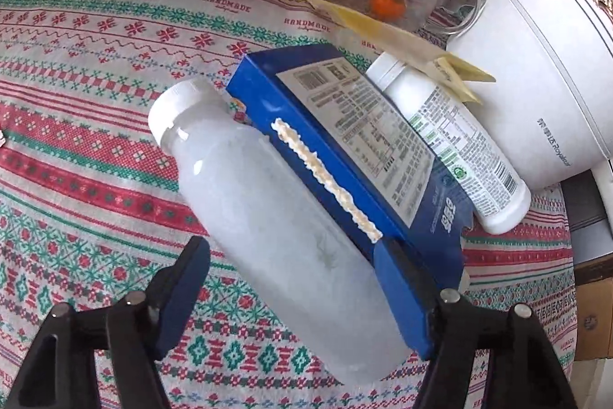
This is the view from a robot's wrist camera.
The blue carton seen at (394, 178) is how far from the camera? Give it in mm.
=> 124
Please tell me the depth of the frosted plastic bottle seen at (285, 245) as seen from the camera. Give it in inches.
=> 3.9
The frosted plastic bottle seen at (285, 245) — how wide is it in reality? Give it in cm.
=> 4.2
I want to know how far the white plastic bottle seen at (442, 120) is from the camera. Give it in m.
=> 0.160
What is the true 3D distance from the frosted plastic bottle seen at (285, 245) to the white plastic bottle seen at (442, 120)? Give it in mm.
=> 132
